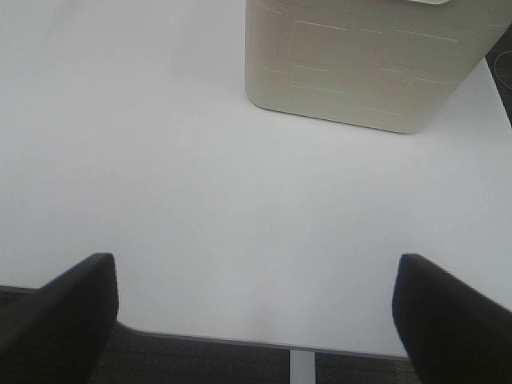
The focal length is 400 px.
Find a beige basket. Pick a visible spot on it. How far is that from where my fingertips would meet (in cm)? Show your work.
Where the fingertips would meet: pixel (256, 282), depth ≈ 12.0 cm
Beige basket: pixel (360, 64), depth ≈ 36.1 cm
Forward = object depth - fingertip depth = 36.1 - 12.0 = 24.1 cm
Right of the fingertips ≈ 9.3 cm
Down from the fingertips ≈ -13.3 cm
Total distance = √(forward² + right² + down²) = √(24.1² + 9.3² + (-13.3)²) = 29.1 cm
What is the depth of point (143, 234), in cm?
35.6
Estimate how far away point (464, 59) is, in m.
0.334
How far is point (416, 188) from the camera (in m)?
0.420
